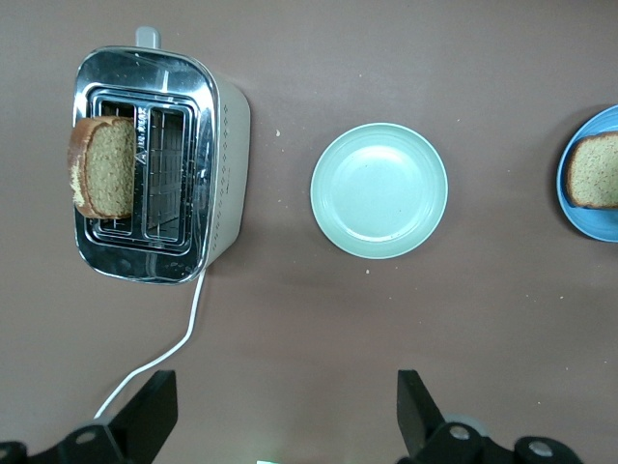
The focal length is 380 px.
**Question:** Shifting my gaze from the toaster to the darker crust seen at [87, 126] in this shot, do my eyes move left or right?
**Answer:** left

**Question:** Sliding the toaster straight sideways in the image until it meets the darker crust, which direction would it travel: right or left?
**Answer:** left

